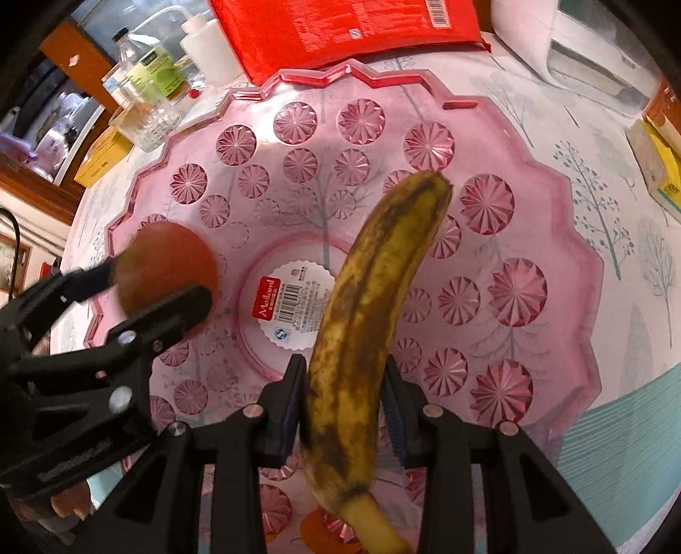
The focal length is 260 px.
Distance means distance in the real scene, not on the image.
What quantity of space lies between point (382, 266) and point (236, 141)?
0.452ft

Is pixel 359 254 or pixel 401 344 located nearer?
pixel 359 254

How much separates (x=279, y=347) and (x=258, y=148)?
13.0cm

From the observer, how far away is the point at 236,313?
0.16 m

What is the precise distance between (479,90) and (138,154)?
460mm

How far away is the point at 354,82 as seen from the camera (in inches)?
4.51

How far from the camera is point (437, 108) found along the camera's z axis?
0.10 metres

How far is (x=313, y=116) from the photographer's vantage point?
13.6cm

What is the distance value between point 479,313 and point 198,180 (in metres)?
0.19

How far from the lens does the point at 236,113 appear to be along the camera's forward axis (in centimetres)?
13.3

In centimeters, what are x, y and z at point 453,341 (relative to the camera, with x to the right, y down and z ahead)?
(5.2, 2.2, 11.2)

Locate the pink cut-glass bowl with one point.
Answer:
(553, 205)

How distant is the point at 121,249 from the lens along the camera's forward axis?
13.0cm

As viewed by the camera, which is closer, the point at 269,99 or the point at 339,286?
the point at 339,286

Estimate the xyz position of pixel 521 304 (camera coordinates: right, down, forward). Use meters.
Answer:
(0.074, 0.005, 0.089)

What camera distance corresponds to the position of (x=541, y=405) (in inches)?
2.63

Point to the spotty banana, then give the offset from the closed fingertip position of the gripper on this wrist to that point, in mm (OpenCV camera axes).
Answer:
(375, 307), offset (11, -32, -38)

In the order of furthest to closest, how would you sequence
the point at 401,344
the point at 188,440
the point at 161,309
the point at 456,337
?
the point at 401,344, the point at 456,337, the point at 161,309, the point at 188,440

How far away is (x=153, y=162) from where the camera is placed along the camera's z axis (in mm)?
133
